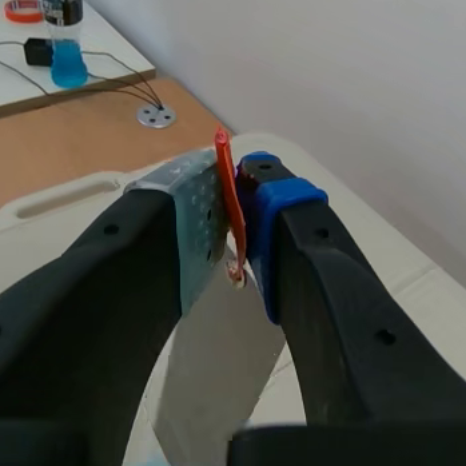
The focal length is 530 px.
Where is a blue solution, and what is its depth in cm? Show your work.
Pixel: (68, 72)
Edge pixels: (69, 40), (69, 87)
Apparent size = 87 - 40 = 47 px
Physical size ≈ 9.1 cm
Distance = focal length × physical size / apparent size = 530 × 9.1 / 47 = 102.6 cm
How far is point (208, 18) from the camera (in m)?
0.956
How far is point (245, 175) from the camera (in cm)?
12.1
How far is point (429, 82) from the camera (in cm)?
63.9
